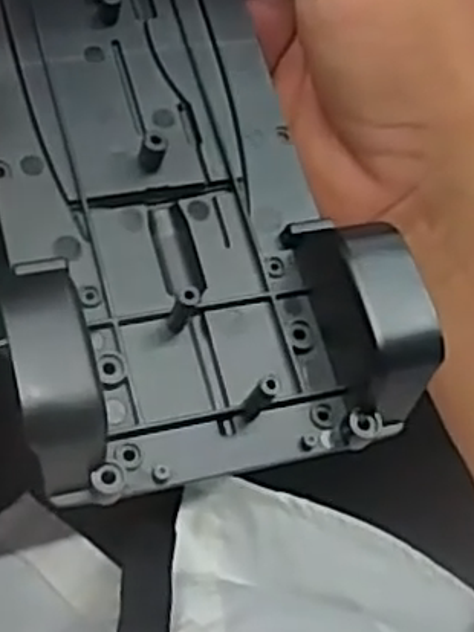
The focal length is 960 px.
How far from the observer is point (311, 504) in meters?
0.50

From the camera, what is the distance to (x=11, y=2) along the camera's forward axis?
21.2 centimetres

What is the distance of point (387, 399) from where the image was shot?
187 mm

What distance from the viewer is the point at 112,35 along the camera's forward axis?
0.706 feet

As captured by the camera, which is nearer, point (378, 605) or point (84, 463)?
point (84, 463)

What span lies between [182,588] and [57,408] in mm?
325

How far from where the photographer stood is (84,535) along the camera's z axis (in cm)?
49.0

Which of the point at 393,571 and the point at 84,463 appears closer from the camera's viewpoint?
the point at 84,463

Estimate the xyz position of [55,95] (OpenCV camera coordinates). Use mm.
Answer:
(-39, -48, 205)

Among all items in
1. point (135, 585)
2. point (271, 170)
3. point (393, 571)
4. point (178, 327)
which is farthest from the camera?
point (393, 571)

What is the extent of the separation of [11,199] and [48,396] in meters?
0.05

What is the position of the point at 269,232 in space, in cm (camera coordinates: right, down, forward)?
(0.7, -1.8, 20.5)

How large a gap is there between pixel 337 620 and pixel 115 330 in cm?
32.3

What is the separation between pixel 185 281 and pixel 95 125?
4.0 cm

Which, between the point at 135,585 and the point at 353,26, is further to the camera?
the point at 135,585

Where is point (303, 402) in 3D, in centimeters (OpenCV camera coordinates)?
(1.3, 1.7, 19.2)

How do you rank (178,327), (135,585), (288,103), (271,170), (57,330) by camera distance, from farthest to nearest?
1. (135,585)
2. (288,103)
3. (271,170)
4. (178,327)
5. (57,330)

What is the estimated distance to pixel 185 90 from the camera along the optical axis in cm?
21.4

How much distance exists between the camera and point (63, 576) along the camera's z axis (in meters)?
0.47

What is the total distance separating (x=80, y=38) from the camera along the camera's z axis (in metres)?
0.21

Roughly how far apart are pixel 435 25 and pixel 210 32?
0.05 meters

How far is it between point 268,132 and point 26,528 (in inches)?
12.92

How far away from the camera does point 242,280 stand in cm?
19.9
